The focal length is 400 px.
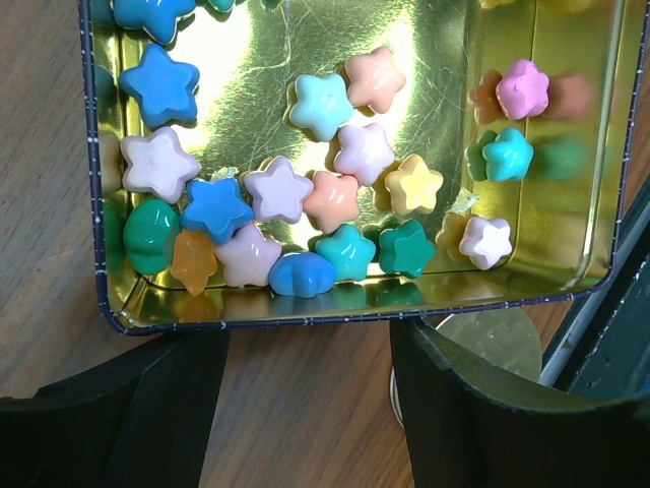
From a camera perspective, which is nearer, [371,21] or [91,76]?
[91,76]

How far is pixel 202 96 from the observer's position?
13.8 cm

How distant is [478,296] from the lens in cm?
14.1

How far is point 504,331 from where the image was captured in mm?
200

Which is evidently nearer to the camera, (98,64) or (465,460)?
(465,460)

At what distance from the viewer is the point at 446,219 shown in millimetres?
173

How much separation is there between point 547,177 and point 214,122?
13.6cm

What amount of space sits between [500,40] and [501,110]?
2.9 cm

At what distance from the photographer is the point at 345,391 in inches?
7.16

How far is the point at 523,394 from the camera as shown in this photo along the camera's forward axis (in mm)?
70

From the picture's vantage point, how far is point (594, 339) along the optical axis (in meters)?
0.235

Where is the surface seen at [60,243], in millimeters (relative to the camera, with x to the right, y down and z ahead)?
(-92, -1, 133)

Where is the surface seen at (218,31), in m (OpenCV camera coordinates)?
(-0.039, -0.075, 0.136)

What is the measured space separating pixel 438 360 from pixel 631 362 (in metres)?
0.231

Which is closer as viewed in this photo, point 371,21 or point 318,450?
point 371,21

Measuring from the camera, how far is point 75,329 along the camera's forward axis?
13.9 centimetres

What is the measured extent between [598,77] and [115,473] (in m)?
0.188

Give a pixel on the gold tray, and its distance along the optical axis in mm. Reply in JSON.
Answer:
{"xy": [336, 317], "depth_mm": 121}
